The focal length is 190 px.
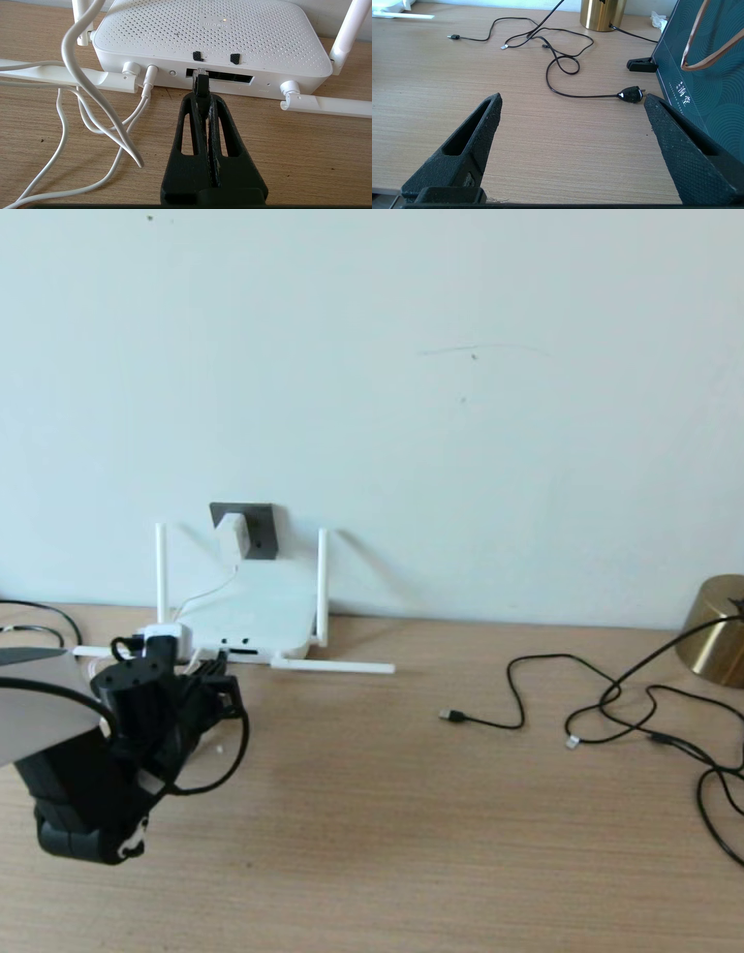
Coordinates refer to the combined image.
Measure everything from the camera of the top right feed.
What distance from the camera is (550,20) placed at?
1.784 feet

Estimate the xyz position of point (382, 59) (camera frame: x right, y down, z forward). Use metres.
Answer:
(-0.400, -0.105, 0.420)

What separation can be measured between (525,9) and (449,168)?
614mm

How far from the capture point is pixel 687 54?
0.273 meters

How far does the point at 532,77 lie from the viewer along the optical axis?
38.5 cm

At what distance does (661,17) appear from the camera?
517 millimetres

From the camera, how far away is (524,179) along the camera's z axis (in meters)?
0.252

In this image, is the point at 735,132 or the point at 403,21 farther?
the point at 403,21

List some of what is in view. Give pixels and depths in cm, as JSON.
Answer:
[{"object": "dark teal bag", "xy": [706, 72], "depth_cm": 25.8}]

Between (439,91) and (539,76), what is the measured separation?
0.193 m

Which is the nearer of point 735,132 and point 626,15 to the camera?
point 735,132

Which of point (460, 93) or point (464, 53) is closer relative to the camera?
point (460, 93)

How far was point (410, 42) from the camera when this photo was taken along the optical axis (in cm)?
46.2

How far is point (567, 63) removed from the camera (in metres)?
0.416

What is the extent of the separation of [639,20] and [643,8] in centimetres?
4.4

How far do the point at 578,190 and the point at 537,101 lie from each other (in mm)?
167

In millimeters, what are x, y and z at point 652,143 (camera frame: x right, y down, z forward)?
(146, 60, 291)

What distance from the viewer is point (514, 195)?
23.8cm
